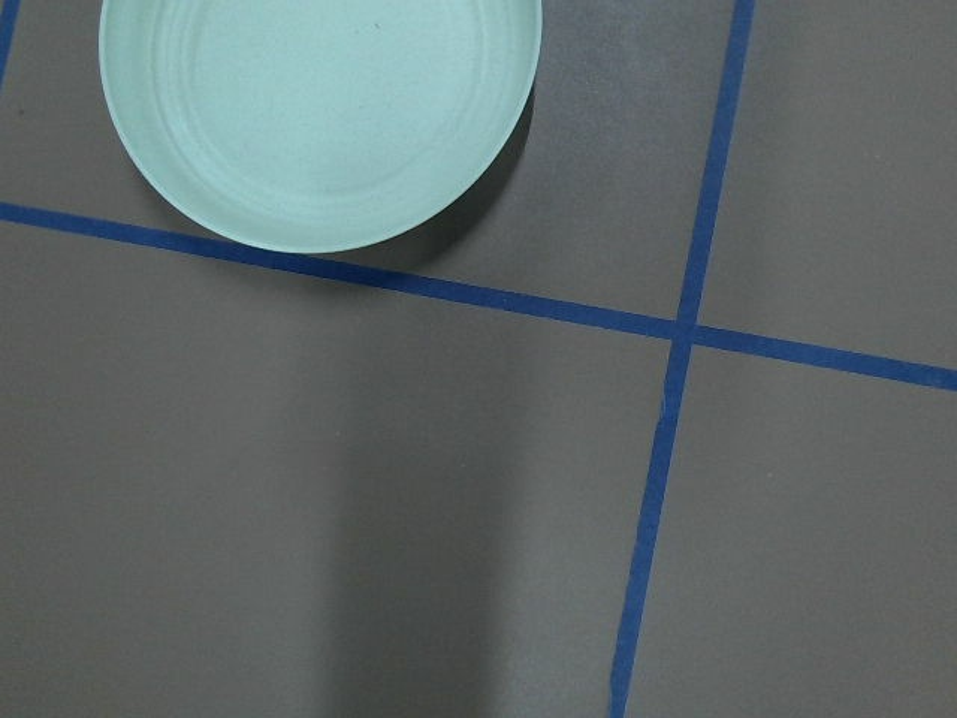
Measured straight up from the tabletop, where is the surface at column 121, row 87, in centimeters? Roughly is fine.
About 3 centimeters.

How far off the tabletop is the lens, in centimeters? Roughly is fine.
About 36 centimeters.

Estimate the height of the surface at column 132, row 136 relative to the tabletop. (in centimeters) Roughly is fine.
About 3 centimeters.

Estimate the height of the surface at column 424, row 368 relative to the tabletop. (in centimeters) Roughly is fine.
About 0 centimeters.

